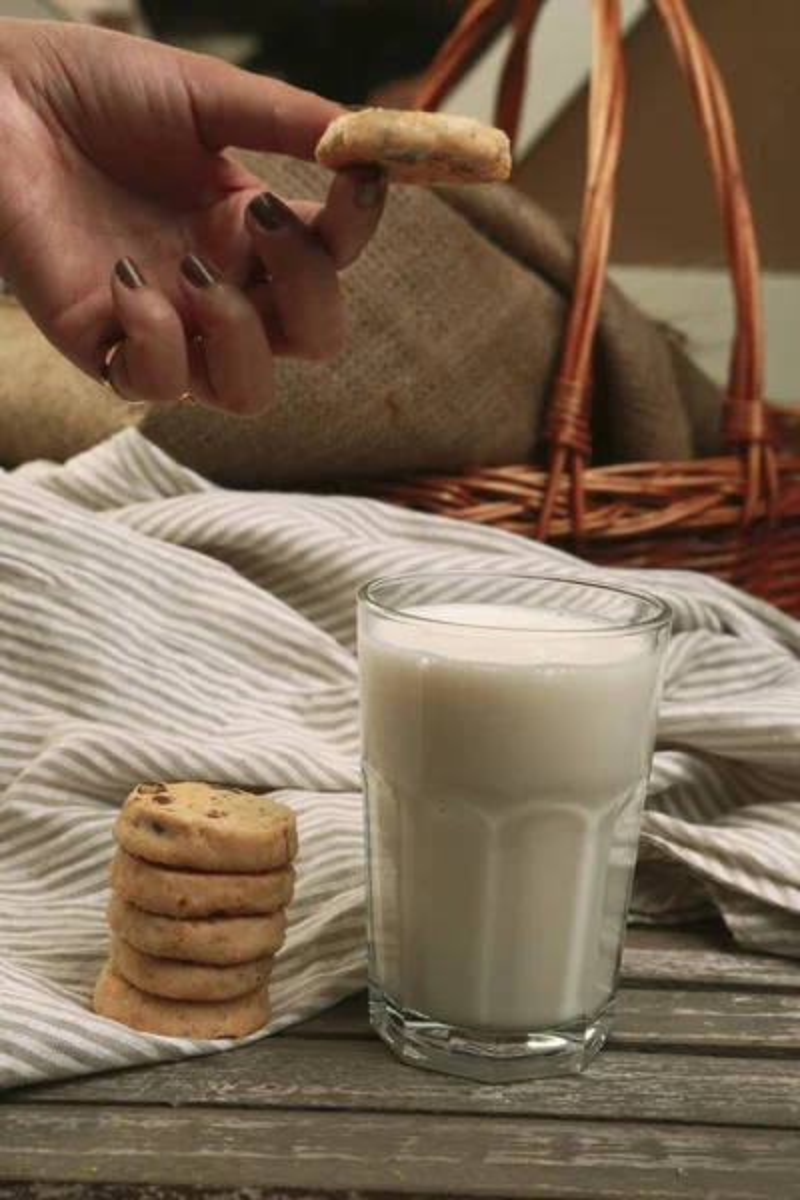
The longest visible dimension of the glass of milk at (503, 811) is 13.3 centimetres.
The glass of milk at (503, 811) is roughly 7.2 centimetres across.
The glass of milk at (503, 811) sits 53.5 centimetres from the camera.
